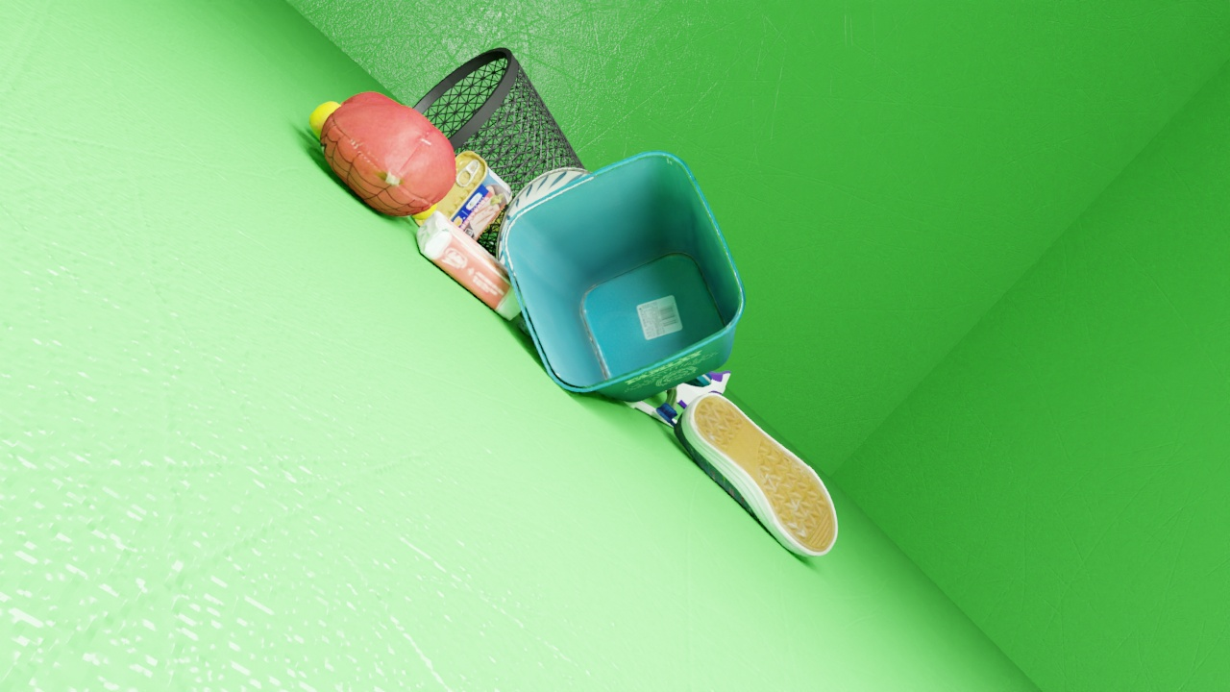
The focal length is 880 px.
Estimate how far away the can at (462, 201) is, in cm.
97.1
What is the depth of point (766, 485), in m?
0.995
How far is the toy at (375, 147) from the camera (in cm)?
86.5
